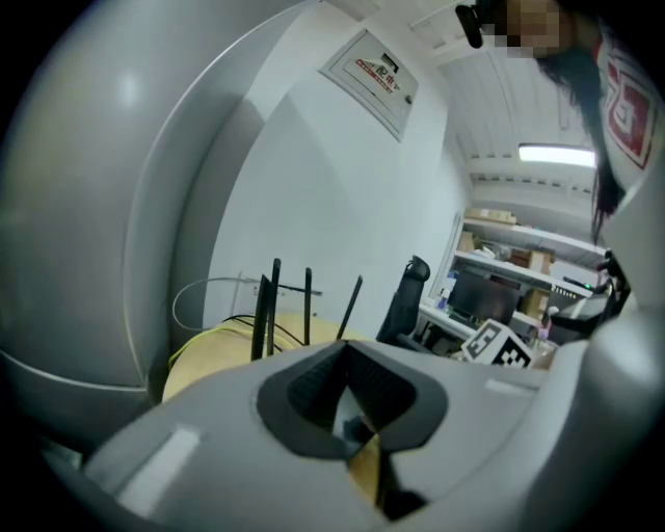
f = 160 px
Question: I'd like the distance from the camera to the spot at pixel <341, 211>. Tell me briefly.
Answer: Depth: 555 mm.

Question: Give the depth of the spot at pixel <434, 144> relative to the camera. Tell me briefly.
Answer: Close to 740 mm.

Question: please estimate depth for the spot at pixel <246, 360>
Tell me briefly.
Answer: I'd estimate 255 mm.

Question: does the spot at pixel <327, 155> sit closer to the lens than the spot at pixel <367, 384> does
Write 1 for yes and 0 for no.
Answer: 0

Question: Give the depth of the spot at pixel <367, 129> relative to the camera. Tell me briefly.
Answer: It's about 506 mm away.

Question: Along the viewing direction, how far away is the spot at pixel <340, 334>? Tell me briefly.
Answer: About 342 mm from the camera.

